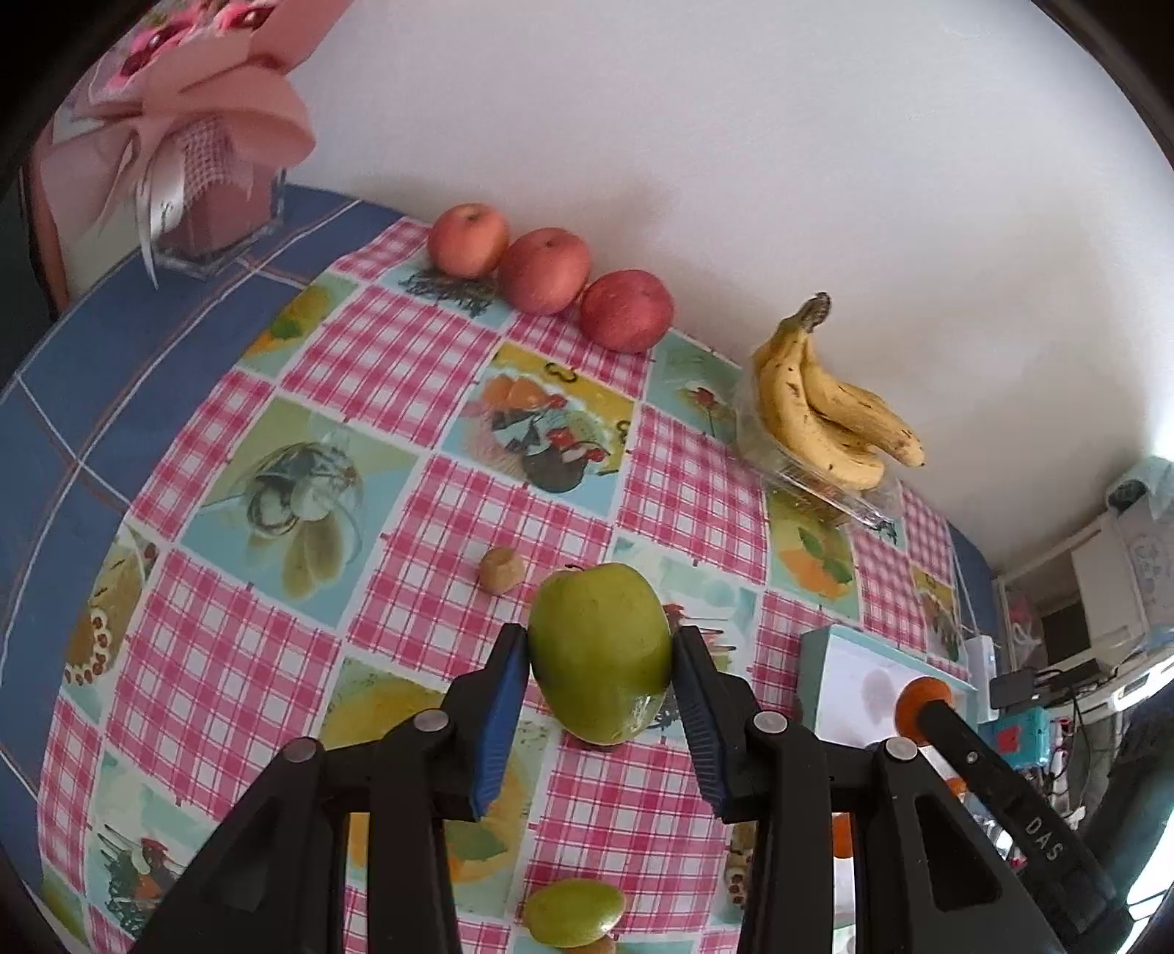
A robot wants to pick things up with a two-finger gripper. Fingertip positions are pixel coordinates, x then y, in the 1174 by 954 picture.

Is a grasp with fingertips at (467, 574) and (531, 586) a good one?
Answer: Yes

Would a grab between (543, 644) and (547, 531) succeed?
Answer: No

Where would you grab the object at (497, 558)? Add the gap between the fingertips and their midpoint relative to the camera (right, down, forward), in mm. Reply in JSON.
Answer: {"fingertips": [[462, 553], [534, 597]], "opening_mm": 46, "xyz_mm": [-53, 32, 242]}

